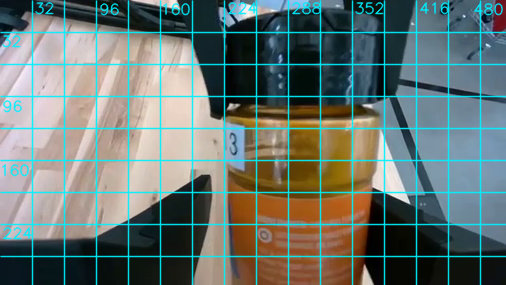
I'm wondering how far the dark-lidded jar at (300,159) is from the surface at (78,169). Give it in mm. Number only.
434
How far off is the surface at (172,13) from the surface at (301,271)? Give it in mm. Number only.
662
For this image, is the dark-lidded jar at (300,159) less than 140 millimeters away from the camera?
Yes.
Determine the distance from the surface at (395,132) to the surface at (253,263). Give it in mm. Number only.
1842
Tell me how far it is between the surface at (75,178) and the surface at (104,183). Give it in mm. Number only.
42
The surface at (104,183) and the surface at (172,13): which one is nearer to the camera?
surface at (104,183)
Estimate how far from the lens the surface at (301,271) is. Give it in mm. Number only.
69
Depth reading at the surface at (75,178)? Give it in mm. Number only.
384
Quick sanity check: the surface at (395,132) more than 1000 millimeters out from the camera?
Yes.
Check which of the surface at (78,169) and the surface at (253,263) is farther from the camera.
surface at (78,169)
